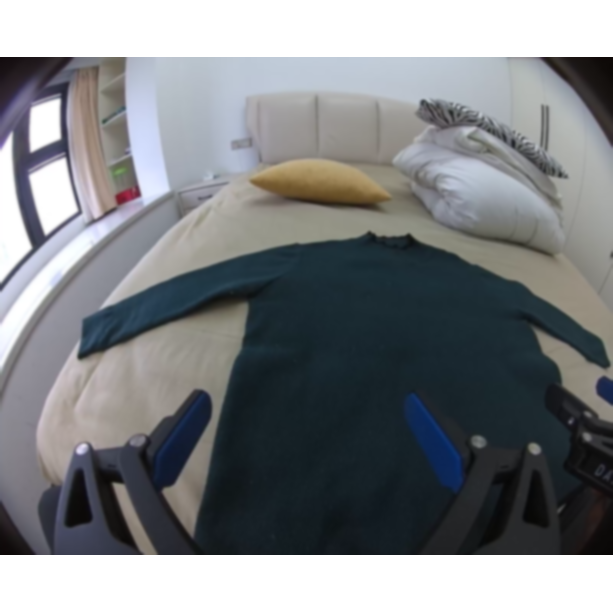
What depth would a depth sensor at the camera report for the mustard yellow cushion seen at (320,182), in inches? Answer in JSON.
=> {"result_in": 23.8}
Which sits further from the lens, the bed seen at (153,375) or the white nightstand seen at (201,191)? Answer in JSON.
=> {"result": "white nightstand"}
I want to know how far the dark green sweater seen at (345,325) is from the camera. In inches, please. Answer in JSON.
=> {"result_in": 11.0}
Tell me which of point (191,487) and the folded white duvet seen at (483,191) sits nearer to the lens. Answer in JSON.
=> {"result": "point (191,487)"}
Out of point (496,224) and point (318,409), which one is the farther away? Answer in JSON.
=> {"result": "point (496,224)"}
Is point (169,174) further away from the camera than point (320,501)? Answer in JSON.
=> {"result": true}
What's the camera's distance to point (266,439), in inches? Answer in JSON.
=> {"result_in": 7.2}
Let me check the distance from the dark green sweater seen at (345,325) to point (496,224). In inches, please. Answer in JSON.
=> {"result_in": 24.8}
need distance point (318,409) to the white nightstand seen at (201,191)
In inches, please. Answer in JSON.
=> {"result_in": 68.2}
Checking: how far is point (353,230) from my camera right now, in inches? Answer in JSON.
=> {"result_in": 19.4}
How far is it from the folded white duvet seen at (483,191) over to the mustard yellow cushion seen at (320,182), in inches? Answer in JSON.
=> {"result_in": 19.0}
